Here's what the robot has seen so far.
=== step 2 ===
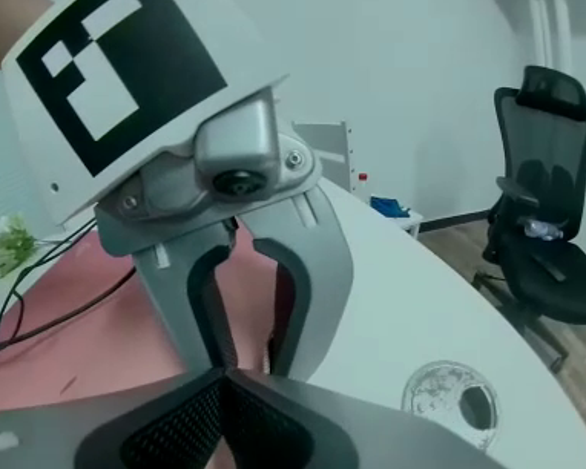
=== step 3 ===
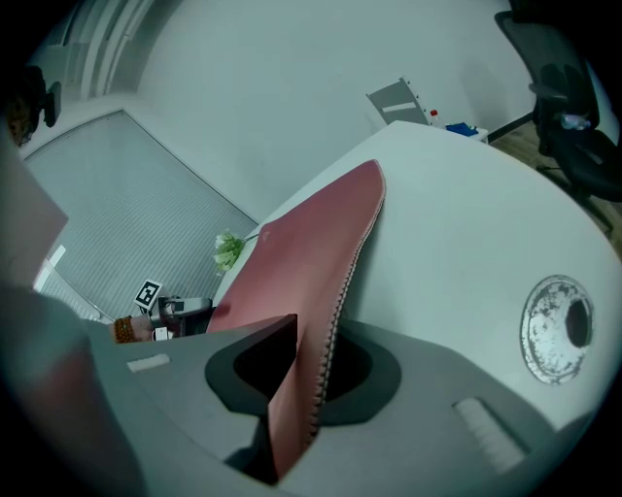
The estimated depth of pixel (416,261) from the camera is 11.4 centimetres.
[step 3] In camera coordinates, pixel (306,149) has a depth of 95.3 centimetres.
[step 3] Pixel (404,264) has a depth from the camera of 12.1 centimetres.
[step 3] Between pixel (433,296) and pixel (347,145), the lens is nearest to pixel (433,296).
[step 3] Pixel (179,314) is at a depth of 21.8 centimetres.
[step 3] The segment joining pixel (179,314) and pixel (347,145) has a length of 124.1 centimetres.
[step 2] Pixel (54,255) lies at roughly 29.4 centimetres from the camera.
